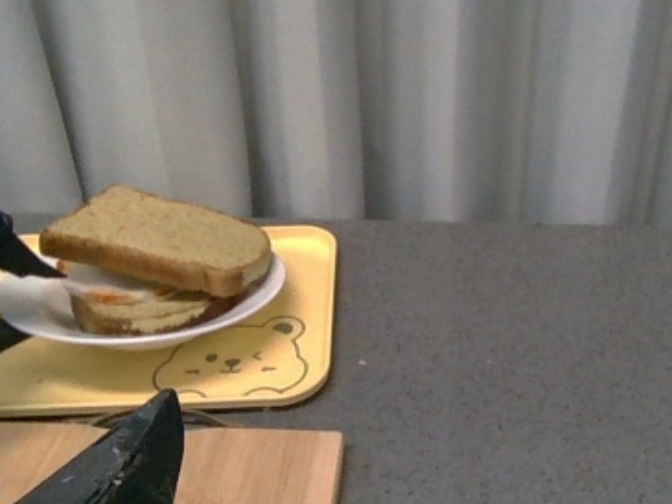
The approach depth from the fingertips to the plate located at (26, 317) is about 12.1 inches.
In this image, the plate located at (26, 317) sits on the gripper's left.
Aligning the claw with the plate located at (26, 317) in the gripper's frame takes 10.0 inches to the left and 8.1 inches down.
